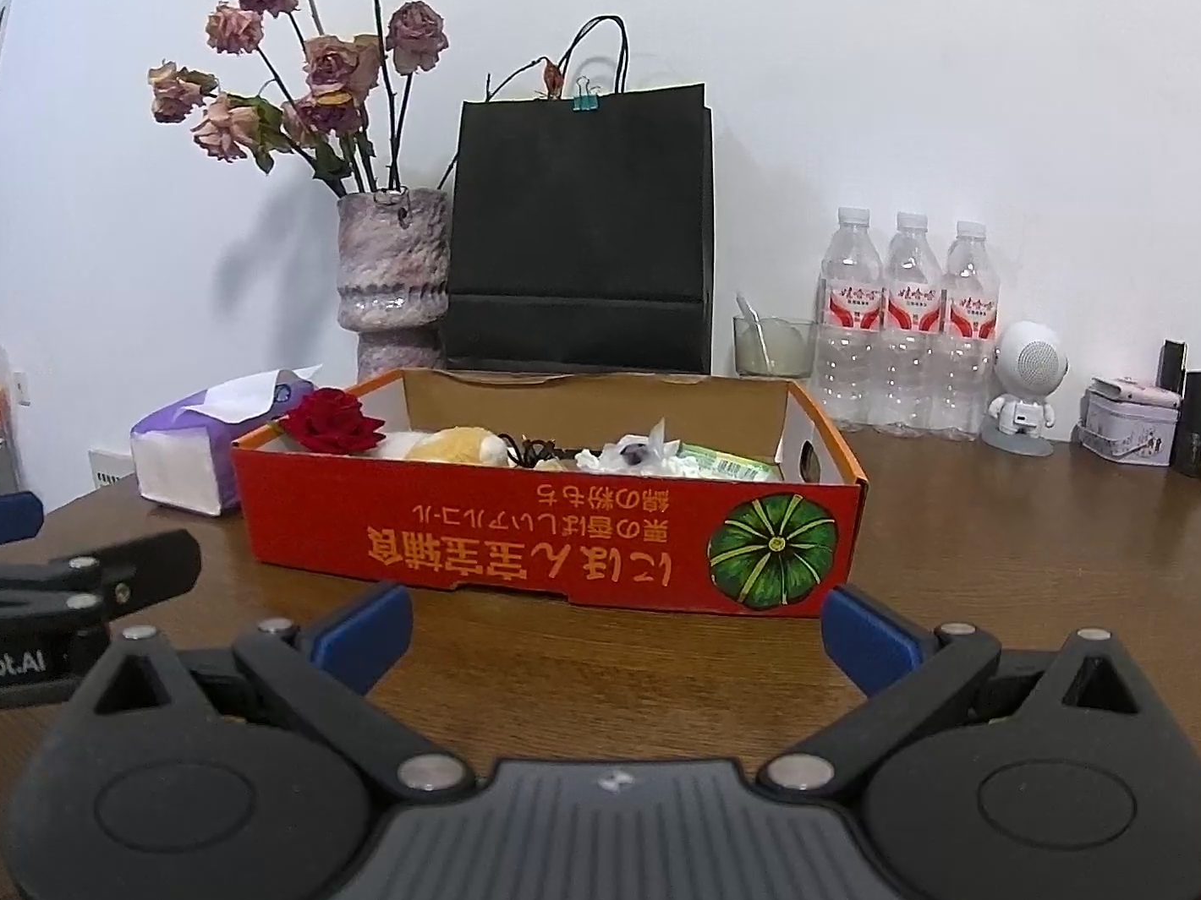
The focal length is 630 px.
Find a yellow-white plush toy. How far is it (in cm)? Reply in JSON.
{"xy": [478, 445], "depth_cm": 36.1}
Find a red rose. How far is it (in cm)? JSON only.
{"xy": [331, 422], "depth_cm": 34.0}
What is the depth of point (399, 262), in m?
0.597
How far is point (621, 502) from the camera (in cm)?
27.6
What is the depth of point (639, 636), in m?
0.274
